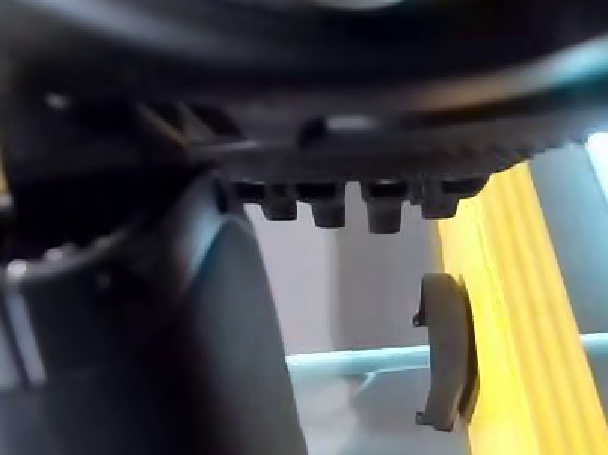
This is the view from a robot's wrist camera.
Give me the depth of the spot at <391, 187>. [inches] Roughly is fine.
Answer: 4 inches
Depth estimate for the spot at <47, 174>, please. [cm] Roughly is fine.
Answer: 6 centimetres
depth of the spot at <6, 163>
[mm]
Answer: 62 millimetres
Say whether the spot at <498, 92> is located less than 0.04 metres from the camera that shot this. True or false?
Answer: false
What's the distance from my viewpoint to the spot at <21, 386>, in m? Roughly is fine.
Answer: 0.05 metres
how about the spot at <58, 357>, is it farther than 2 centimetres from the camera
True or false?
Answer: true
